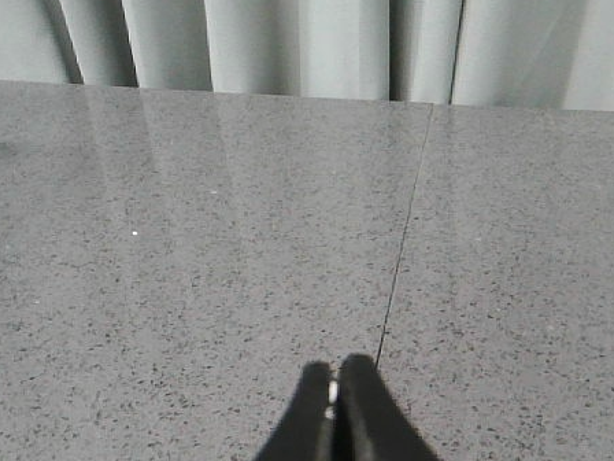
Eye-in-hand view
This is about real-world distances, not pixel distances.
Quick check: how far is the spot at pixel (306, 173) from the spot at pixel (14, 162)?
Answer:
25.3 cm
Out of the spot at pixel (306, 173) and the spot at pixel (590, 375), which one is the farther away?
Answer:
the spot at pixel (306, 173)
From where this photo was taken, how far away is the spot at pixel (192, 320)?
Answer:
40.7 cm
From this vantage point, how far off is the spot at pixel (14, 162)?
Answer:
59.3 cm
In this photo, does the spot at pixel (54, 118) lie less than 34 cm from the point the shot was taken from? (yes/no)
Answer:
no
